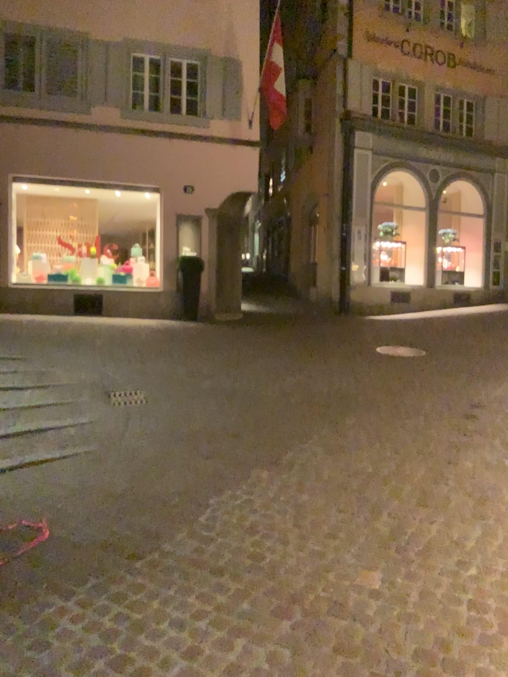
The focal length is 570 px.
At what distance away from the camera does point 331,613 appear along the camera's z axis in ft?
8.11

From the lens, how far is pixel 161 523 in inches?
129

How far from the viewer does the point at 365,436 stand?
4.74 meters

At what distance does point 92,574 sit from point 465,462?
8.90 ft

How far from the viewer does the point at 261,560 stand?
9.51ft

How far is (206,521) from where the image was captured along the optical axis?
332cm

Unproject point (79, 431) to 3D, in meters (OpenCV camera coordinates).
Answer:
(-1.45, 0.83, 4.74)

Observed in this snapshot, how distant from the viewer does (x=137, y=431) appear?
188 inches

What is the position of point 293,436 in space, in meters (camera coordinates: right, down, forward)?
(0.34, 0.88, 4.75)

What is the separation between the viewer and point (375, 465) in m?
4.14

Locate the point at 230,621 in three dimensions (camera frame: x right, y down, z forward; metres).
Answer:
(-0.10, 1.25, 2.44)

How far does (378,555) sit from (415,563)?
0.19m

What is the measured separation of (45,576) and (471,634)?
1950 millimetres

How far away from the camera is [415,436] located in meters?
4.70

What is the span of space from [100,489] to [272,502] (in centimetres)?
113

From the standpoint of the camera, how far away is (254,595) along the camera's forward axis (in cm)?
262

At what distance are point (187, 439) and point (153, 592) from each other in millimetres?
2038
